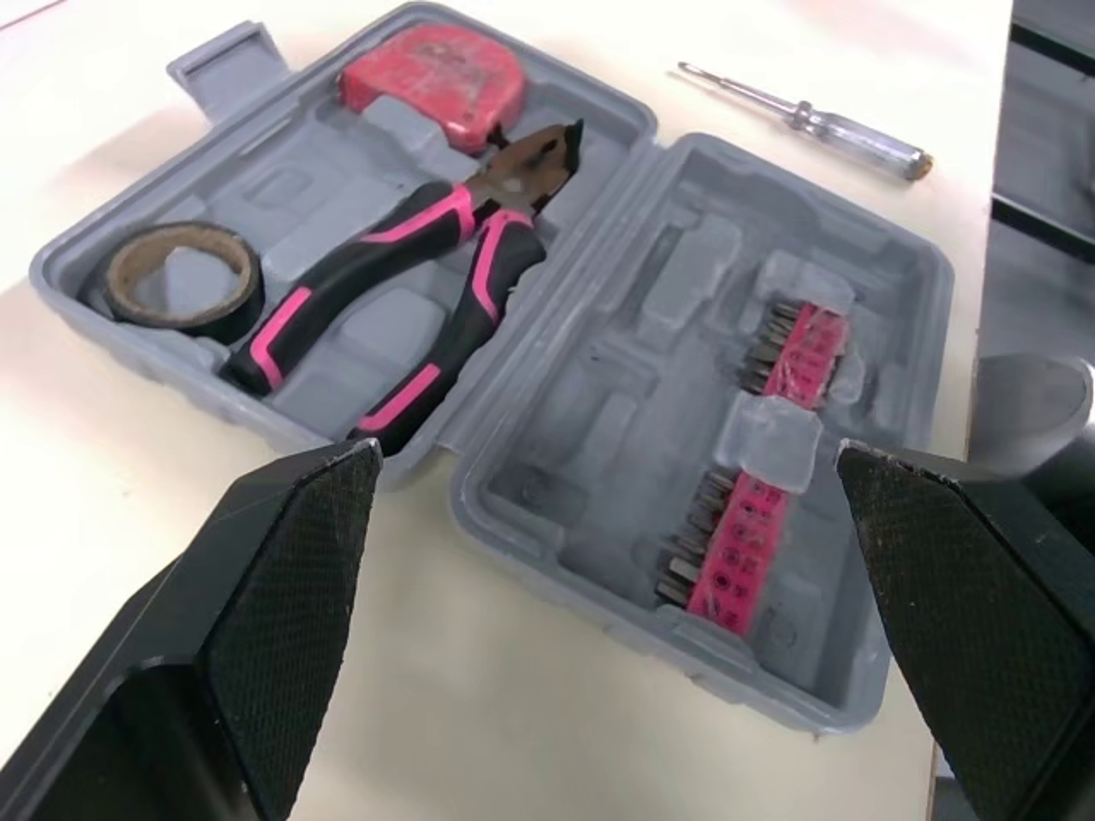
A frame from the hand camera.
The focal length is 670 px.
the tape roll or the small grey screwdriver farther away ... the small grey screwdriver
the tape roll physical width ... 4.5 cm
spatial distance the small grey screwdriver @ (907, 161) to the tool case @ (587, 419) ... 22.7 cm
